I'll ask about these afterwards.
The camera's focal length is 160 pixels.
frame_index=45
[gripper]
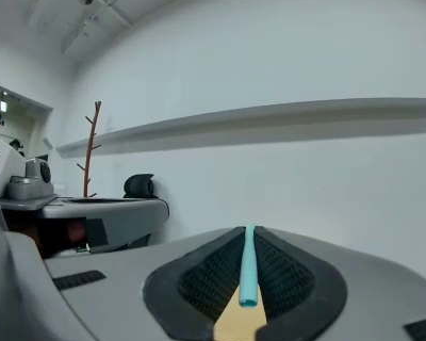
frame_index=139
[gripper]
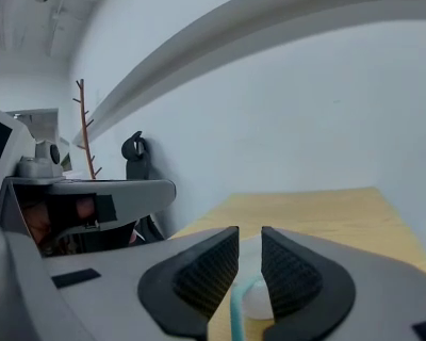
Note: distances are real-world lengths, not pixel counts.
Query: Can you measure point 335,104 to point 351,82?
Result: 10.3cm
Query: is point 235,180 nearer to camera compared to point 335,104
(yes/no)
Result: No
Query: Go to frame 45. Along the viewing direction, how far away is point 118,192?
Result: 143.8cm
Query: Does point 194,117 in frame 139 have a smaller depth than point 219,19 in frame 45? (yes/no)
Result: Yes
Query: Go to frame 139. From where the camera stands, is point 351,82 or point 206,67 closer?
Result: Point 351,82
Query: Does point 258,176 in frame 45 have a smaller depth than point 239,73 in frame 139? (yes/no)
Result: No
